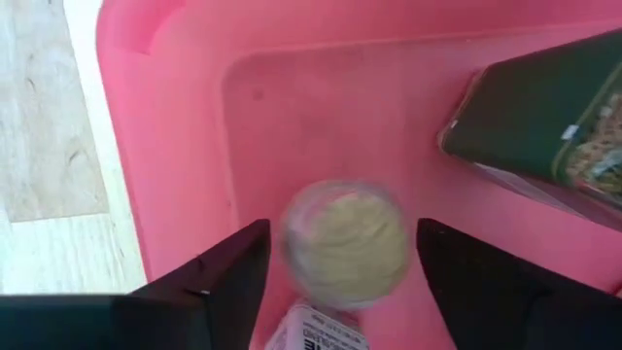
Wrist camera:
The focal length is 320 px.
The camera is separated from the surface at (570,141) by 6.7cm.
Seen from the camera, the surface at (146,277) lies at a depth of 15.4cm.
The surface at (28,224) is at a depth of 14.9cm.
